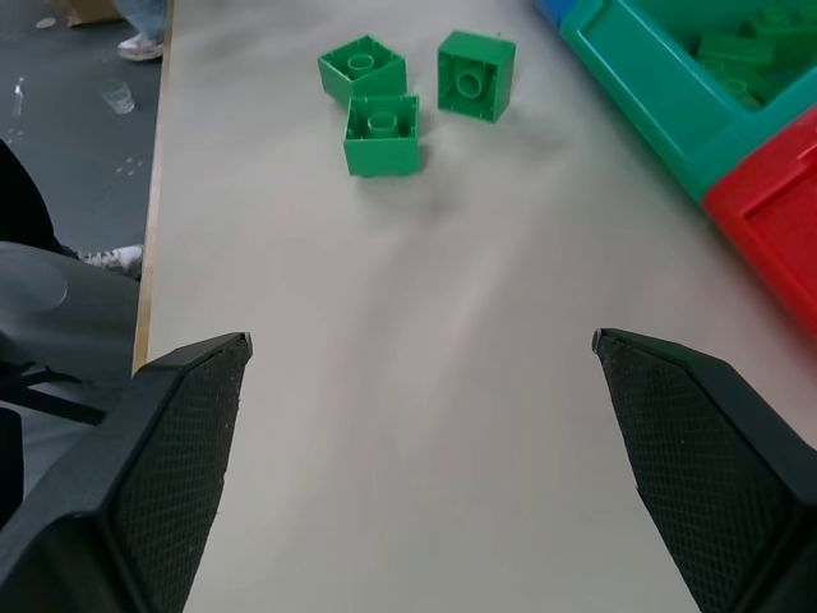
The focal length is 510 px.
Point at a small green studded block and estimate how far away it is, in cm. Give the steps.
Position in the image: (475, 64)
Edges: (438, 69), (511, 83)
Apparent size = √((511 − 438)² + (83 − 69)²) = 74 px
Physical size ≈ 3.7 cm
Depth = focal length × physical size ÷ apparent size = 510 × 3.7 ÷ 74 = 25.5 cm
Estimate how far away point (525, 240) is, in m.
0.218
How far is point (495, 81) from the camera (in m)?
0.239
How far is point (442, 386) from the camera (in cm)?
18.4
